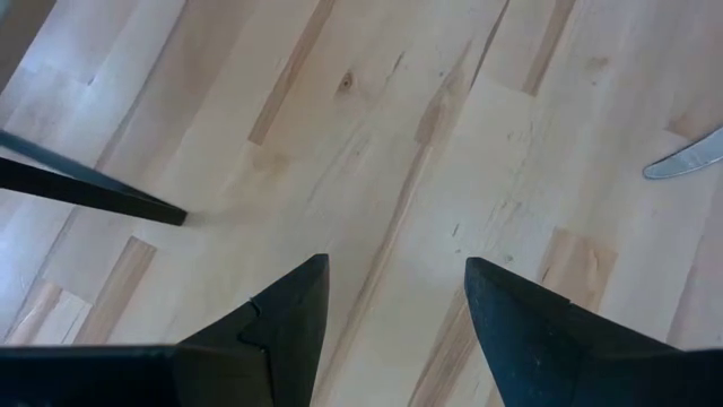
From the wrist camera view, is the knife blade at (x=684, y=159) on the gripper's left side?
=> no
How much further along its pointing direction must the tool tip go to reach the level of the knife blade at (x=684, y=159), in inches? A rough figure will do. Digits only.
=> 6
